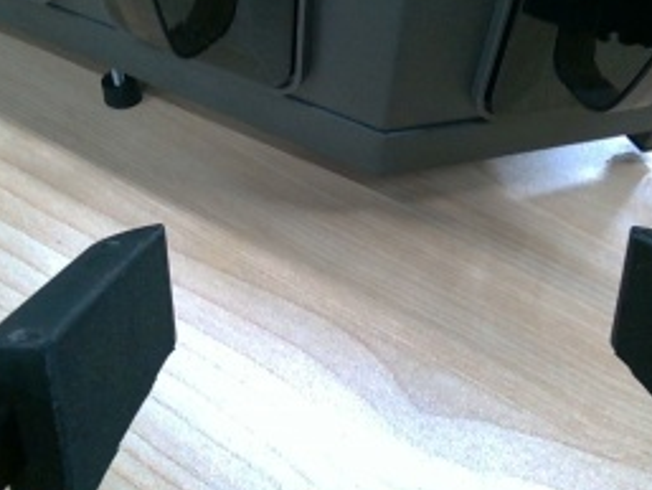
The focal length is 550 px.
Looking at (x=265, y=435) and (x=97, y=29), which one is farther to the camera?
(x=97, y=29)

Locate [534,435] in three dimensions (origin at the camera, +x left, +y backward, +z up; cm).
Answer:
(-6.2, -16.4, -5.7)

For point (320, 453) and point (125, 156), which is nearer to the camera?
point (320, 453)

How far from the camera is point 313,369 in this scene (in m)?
0.174

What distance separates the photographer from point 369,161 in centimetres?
19.2

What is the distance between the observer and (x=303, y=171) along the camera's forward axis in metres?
0.225

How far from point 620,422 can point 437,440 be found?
5.8 centimetres

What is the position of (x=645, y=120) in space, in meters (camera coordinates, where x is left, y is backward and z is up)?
(-0.129, -0.216, 0.050)

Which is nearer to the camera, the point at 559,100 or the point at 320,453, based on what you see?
the point at 320,453

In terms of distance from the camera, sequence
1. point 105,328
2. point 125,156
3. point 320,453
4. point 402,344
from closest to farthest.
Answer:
1. point 105,328
2. point 320,453
3. point 402,344
4. point 125,156

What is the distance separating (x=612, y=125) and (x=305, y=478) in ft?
0.564

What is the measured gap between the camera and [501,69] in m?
0.163

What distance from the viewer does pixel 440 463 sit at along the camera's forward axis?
0.159 m

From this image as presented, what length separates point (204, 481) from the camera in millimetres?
153

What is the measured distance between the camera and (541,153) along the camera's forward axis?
239 millimetres

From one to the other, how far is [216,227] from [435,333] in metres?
0.088

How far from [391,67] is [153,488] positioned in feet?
0.446

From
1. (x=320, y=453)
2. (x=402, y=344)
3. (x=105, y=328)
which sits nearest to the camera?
(x=105, y=328)

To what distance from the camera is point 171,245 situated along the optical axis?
20.0 cm

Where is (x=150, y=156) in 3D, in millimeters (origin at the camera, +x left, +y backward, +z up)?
(71, -226, 37)

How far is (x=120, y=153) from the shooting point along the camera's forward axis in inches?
8.89

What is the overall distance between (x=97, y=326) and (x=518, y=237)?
171mm

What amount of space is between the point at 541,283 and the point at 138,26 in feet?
0.523
